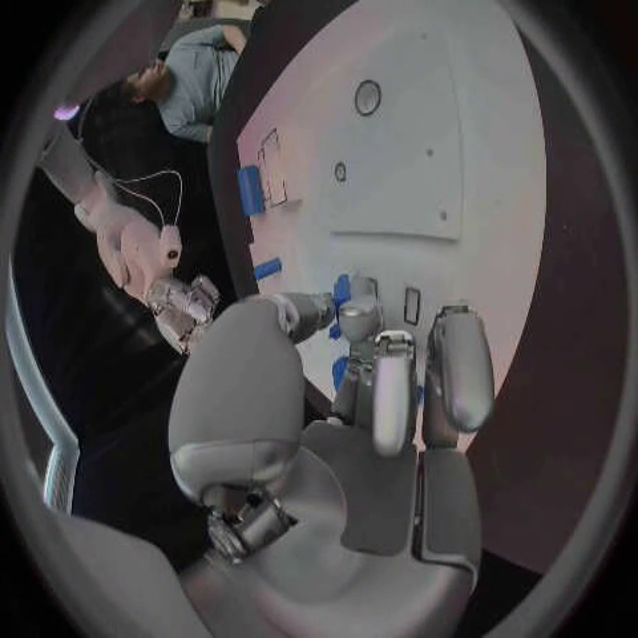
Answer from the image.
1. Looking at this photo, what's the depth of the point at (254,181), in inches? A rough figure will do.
9 inches
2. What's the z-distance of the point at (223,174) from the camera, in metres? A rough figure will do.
0.36 metres
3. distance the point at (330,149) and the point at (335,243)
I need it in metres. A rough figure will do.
0.07 metres
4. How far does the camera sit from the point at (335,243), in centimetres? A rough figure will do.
17 centimetres
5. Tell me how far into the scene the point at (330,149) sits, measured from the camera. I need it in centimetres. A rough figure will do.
12 centimetres
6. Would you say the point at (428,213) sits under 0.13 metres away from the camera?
yes
